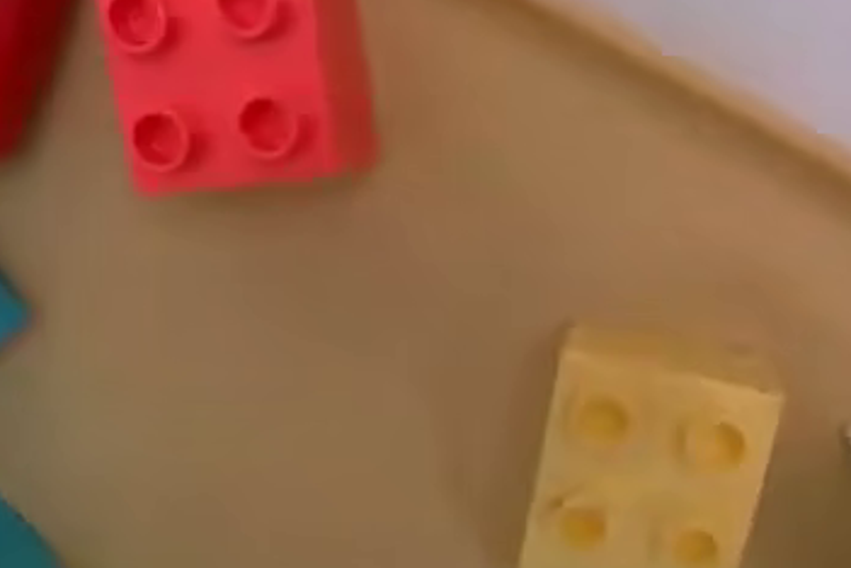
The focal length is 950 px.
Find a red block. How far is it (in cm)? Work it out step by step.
Position in the image: (236, 64)
Edges: (112, 90), (361, 49)
Size in pixels = √((361 - 112)² + (90 - 49)²) = 252 px
True size ≈ 3.6 cm
Depth = focal length · true size / size in pixels = 950 · 3.6 / 252 = 13.6 cm
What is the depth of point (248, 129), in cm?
13.3
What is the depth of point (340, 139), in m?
0.136
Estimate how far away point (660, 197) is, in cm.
14.7
